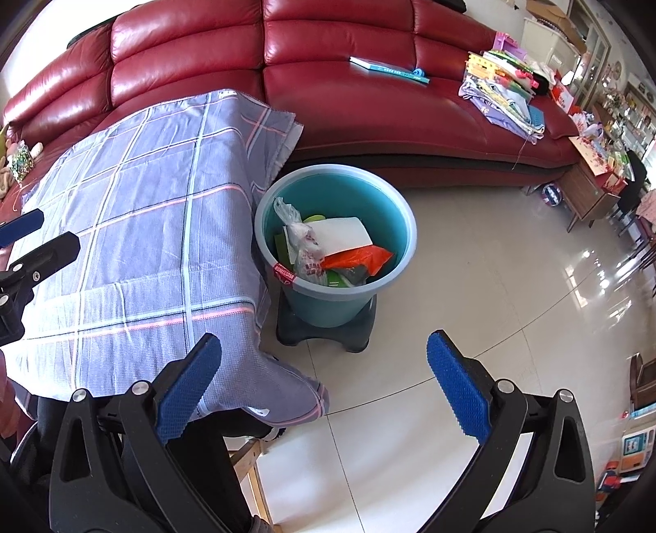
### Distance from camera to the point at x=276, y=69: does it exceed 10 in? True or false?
True.

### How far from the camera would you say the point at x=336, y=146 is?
The depth is 60.6 cm.

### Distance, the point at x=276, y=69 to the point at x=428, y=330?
109.0 cm or so.

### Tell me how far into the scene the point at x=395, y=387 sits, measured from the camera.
About 64.0 cm from the camera.

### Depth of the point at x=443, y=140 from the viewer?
Roughly 65.1 cm.

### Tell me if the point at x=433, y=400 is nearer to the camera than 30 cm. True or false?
False.

